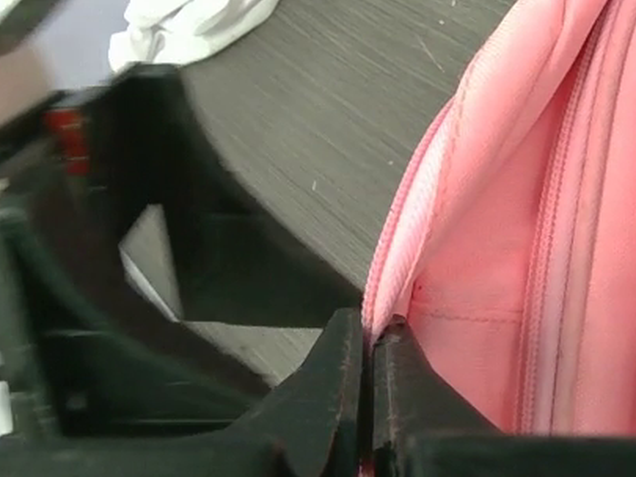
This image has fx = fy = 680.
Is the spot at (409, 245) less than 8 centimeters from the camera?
No.
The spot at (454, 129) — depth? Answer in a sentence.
The distance between the lens and the spot at (454, 129) is 13.4 centimeters.
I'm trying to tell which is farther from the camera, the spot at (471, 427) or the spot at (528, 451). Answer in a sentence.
Of the two, the spot at (471, 427) and the spot at (528, 451), the farther is the spot at (471, 427).
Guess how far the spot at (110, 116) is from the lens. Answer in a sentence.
The range from the camera to the spot at (110, 116) is 22.0 centimeters.
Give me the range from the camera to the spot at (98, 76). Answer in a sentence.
Relative to the camera, the spot at (98, 76) sits at a depth of 70.2 centimeters.
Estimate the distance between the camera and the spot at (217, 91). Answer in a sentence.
Looking through the camera, the spot at (217, 91) is about 60.3 centimeters away.
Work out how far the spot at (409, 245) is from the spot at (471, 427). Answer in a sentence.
The 3D distance between the spot at (409, 245) and the spot at (471, 427) comes to 5.2 centimeters.
